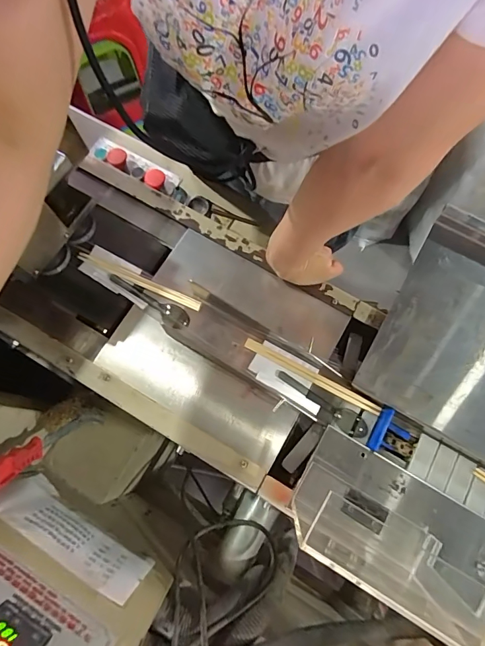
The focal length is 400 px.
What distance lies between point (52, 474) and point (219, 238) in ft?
1.469

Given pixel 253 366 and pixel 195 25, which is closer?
pixel 195 25

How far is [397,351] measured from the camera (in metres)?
0.523

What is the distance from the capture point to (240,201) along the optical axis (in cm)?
75.5

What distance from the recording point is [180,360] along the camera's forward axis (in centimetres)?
54.0

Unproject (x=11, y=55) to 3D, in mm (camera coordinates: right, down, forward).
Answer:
(-150, -174, 261)

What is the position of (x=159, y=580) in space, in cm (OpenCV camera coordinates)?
(-10.4, 32.2, 50.3)

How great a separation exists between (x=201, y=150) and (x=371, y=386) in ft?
1.206

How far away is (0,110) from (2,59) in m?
0.033

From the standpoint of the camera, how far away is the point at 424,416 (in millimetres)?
502

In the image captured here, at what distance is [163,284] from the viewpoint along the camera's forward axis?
22.57 inches

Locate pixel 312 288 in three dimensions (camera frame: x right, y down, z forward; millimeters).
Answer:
(100, -48, 570)

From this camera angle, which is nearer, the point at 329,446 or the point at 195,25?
the point at 195,25

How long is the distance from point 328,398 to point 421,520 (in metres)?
0.170

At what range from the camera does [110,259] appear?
575mm

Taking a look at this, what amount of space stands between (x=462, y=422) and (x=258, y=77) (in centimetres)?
45.7

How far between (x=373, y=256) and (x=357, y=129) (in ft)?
4.049

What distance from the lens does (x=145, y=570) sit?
50.6 centimetres

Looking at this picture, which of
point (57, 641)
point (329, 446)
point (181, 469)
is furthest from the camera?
point (181, 469)

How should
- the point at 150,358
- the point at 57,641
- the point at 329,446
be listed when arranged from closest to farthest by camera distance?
1. the point at 57,641
2. the point at 329,446
3. the point at 150,358

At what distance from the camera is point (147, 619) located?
0.414 meters

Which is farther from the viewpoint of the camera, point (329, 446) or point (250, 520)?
point (250, 520)

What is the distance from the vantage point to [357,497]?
0.461m
